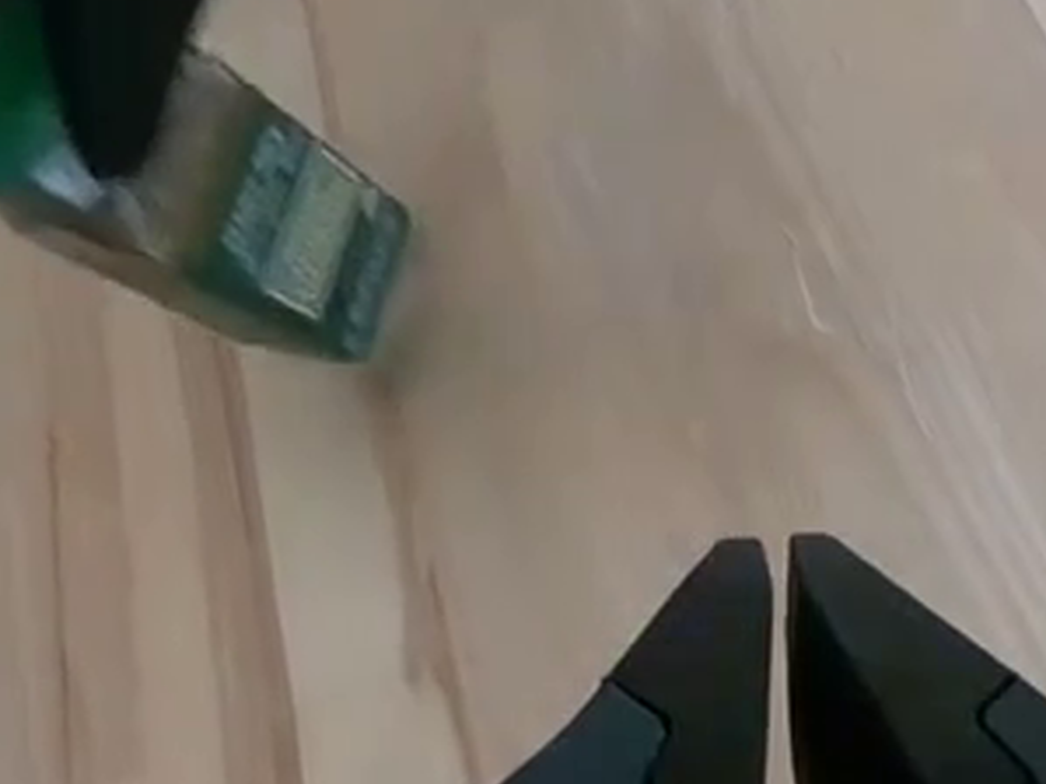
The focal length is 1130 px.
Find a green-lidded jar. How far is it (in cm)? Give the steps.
Pixel: (250, 232)
Opposite edges: (113, 278), (220, 65)
Size in pixels = √((220 − 113)² + (278 − 65)²) = 238 px
True size ≈ 4.5 cm
Depth = focal length × true size ÷ size in pixels = 1130 × 4.5 ÷ 238 = 21.4 cm
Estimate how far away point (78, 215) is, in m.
0.195
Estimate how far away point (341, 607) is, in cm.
29.0
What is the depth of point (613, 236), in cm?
29.6
